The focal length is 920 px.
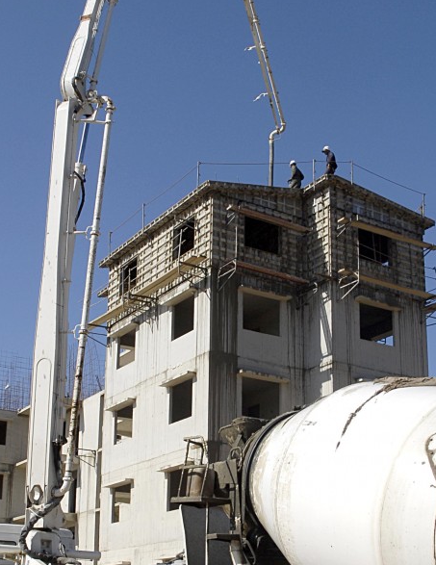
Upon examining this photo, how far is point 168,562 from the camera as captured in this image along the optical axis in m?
13.4

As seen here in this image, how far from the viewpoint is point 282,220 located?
119ft

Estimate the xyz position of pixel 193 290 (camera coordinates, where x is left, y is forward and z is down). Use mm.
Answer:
(924, 35772, 307)

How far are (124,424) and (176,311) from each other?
838cm

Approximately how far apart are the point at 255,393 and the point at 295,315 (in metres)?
3.82

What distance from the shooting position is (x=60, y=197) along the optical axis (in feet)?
62.5

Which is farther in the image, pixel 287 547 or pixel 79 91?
pixel 79 91

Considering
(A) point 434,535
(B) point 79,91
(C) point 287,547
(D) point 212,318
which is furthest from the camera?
(D) point 212,318

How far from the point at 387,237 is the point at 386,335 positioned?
5.62 m

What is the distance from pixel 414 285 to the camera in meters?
37.9

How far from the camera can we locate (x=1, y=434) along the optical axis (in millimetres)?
54256

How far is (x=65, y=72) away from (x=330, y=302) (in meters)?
17.6

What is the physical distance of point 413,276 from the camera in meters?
38.1

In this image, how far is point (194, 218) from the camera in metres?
36.7

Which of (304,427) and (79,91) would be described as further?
(79,91)

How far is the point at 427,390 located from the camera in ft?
31.1

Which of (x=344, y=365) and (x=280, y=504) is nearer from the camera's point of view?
(x=280, y=504)

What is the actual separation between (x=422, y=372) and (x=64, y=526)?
22.9 meters

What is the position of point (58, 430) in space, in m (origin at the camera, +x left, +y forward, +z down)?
(3.03, 17.54, 2.82)

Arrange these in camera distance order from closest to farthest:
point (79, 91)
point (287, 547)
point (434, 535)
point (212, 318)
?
1. point (434, 535)
2. point (287, 547)
3. point (79, 91)
4. point (212, 318)

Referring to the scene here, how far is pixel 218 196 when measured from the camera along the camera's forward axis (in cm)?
3580

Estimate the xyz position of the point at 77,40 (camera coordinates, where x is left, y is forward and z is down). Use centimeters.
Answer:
(308, 2080, -531)

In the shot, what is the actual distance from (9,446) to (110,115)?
122ft
